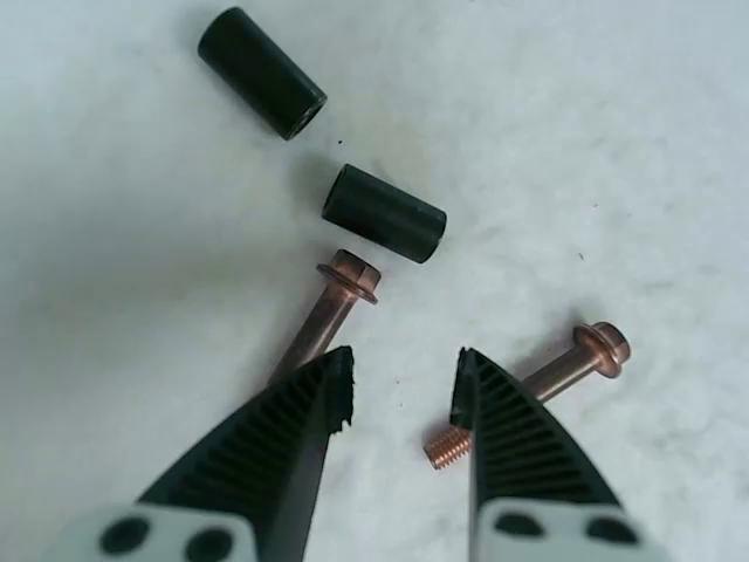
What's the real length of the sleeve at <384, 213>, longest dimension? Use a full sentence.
The true length of the sleeve at <384, 213>, not its pixel size, is 1.4 inches.
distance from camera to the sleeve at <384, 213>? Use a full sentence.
Seen from the camera, the sleeve at <384, 213> lies at a depth of 6.0 inches.
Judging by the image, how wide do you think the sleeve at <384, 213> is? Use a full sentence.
A grasp on the sleeve at <384, 213> requires a jaw opening of about 0.7 inches.
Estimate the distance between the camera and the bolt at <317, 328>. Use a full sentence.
The z-distance from the camera to the bolt at <317, 328> is 6.2 inches.
